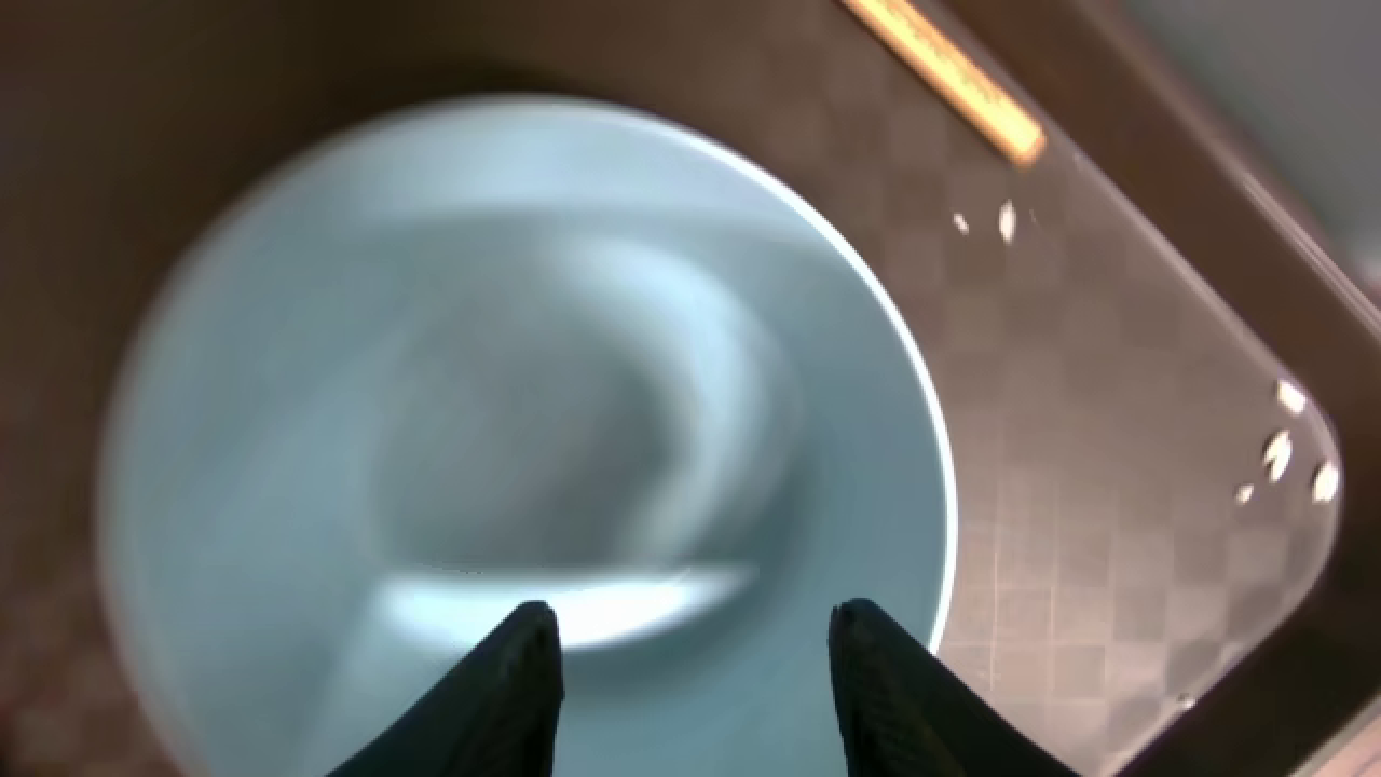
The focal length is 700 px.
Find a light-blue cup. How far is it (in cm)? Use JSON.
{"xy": [525, 370], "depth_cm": 14.0}
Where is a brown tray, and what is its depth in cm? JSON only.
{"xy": [1129, 583], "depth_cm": 14.7}
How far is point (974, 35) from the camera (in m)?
0.136
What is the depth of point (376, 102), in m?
0.140
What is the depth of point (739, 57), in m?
0.138
